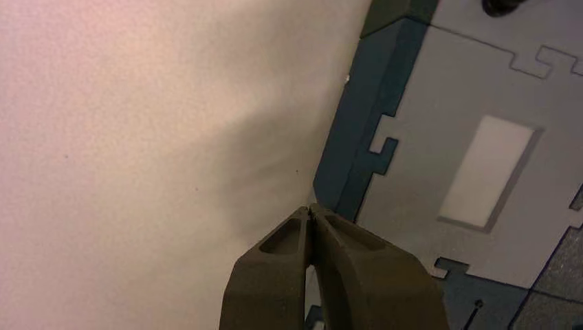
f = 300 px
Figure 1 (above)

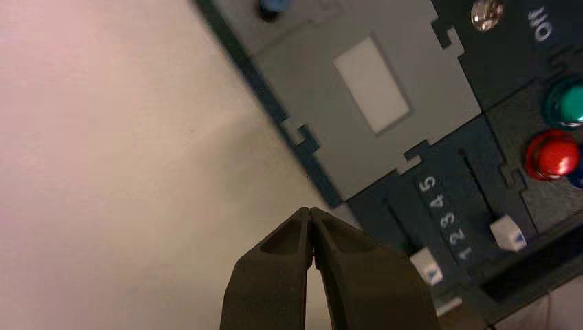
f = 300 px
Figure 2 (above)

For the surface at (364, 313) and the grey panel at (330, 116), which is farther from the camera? grey panel at (330, 116)
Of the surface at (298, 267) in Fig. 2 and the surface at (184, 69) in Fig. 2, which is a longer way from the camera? surface at (184, 69) in Fig. 2
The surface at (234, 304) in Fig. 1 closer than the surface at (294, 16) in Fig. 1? Yes
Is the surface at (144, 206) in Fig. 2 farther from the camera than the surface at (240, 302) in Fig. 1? Yes
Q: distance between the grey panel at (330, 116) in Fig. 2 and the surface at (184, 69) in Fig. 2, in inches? 5.4
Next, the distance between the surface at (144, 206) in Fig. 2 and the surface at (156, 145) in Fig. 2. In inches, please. 2.3
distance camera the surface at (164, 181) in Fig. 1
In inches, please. 8.7
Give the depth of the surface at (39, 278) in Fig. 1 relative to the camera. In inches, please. 9.7
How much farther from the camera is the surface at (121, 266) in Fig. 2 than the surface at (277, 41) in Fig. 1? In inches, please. 3.2
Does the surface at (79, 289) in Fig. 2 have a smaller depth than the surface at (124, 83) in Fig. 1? No
